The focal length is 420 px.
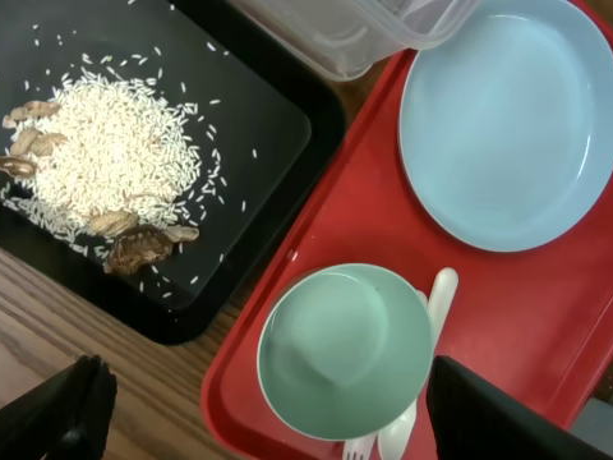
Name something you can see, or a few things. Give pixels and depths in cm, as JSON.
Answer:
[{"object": "blue plate", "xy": [512, 122], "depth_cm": 32.9}, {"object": "white spoon", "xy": [439, 300], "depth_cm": 32.8}, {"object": "green bowl", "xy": [345, 352], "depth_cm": 31.6}, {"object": "black tray", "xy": [259, 115], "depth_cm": 27.8}, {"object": "scraps", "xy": [105, 161], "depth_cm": 25.2}]

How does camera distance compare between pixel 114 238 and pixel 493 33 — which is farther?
pixel 493 33

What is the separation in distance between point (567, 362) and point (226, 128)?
34.7 centimetres

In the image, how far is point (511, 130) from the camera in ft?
1.082

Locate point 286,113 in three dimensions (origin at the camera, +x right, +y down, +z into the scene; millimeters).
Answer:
(-14, -80, 283)

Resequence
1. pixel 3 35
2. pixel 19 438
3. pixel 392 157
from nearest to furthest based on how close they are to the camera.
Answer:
1. pixel 19 438
2. pixel 3 35
3. pixel 392 157

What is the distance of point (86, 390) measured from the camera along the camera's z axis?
0.259 feet

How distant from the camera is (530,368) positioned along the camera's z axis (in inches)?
14.35

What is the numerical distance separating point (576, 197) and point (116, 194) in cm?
34.3

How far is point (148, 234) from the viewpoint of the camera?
25.5 centimetres

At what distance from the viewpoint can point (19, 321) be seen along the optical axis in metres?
0.255

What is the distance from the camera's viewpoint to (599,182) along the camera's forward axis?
33.7 cm

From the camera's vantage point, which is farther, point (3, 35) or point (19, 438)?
point (3, 35)

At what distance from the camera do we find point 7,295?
25.1 cm

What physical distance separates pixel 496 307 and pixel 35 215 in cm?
34.7

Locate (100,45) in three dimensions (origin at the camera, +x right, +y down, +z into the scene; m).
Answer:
(-0.128, -0.115, 0.246)

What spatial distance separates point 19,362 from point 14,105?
0.166 meters

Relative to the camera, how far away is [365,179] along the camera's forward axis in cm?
30.4
